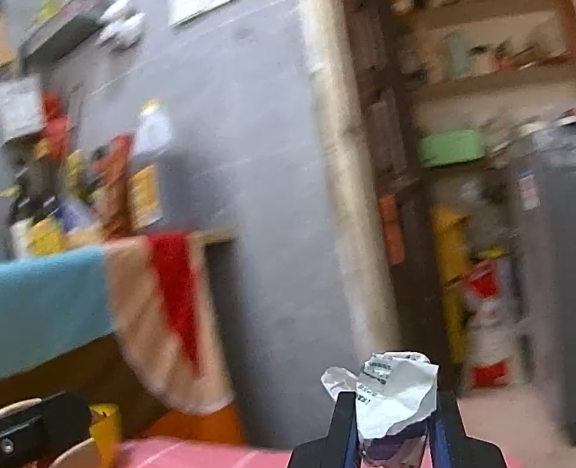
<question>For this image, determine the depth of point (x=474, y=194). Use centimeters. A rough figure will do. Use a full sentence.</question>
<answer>Seen from the camera, point (x=474, y=194) lies at a depth of 159 cm.</answer>
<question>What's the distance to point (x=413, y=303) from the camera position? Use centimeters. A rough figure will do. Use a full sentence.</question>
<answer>From where the picture was taken, point (x=413, y=303) is about 154 cm away.</answer>
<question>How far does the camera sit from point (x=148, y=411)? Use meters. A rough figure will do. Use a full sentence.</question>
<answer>From the viewpoint of this photo, point (x=148, y=411) is 0.60 m away.</answer>
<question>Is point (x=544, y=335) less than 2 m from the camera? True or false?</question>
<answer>true</answer>
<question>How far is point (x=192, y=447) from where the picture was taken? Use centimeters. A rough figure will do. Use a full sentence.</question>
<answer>Relative to the camera, point (x=192, y=447) sits at a depth of 47 cm.</answer>
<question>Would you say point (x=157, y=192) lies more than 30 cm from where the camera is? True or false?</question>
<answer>true</answer>
